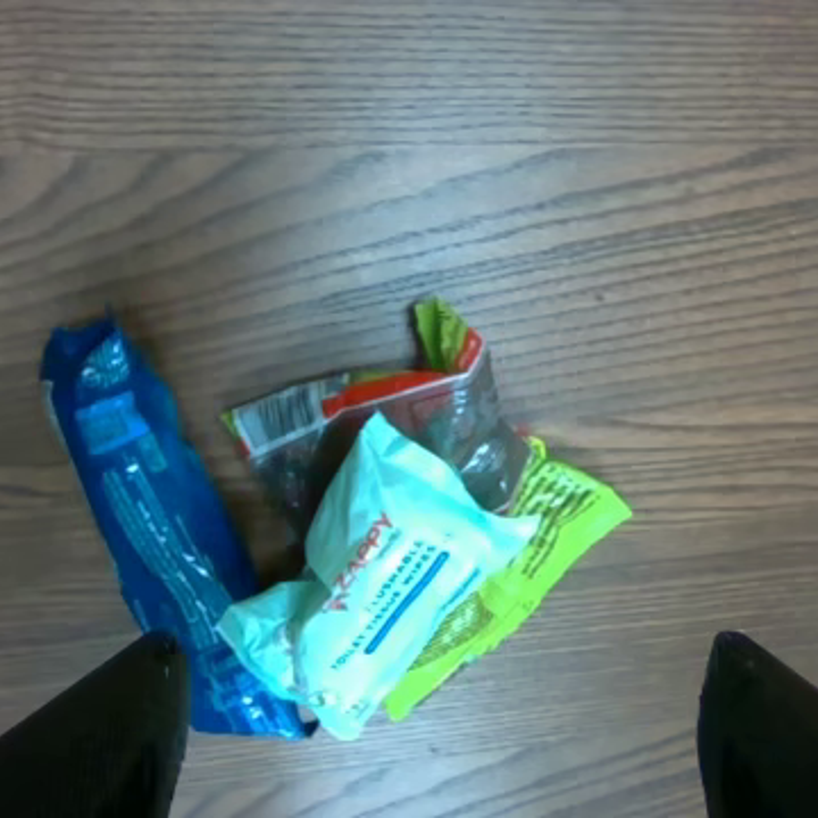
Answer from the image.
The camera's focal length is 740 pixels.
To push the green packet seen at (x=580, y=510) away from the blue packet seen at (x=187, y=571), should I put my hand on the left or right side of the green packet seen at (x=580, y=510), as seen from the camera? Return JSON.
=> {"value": "left"}
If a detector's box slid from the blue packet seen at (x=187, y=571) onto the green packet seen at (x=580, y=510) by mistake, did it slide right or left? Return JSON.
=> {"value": "right"}
